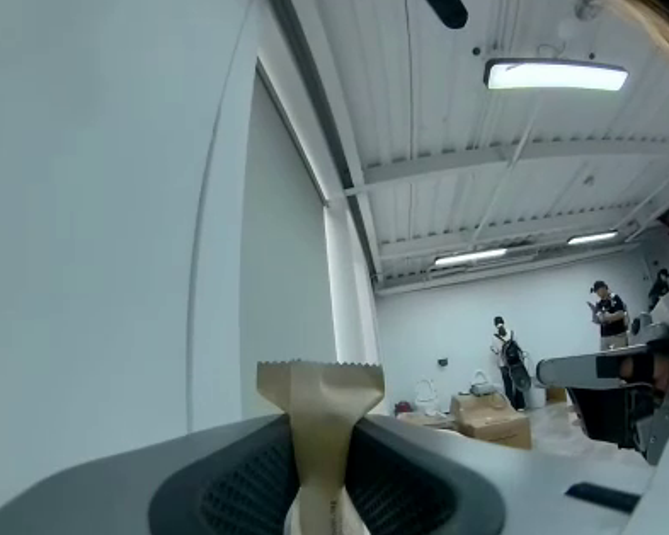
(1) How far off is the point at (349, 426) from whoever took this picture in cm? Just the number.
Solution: 9
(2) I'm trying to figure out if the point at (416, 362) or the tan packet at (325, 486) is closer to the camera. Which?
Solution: tan packet at (325, 486)
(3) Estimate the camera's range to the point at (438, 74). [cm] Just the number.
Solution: 161
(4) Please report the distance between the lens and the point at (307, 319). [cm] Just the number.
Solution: 132
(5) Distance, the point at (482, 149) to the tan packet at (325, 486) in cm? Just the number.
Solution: 301
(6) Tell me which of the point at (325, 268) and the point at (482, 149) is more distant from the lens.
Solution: point at (482, 149)
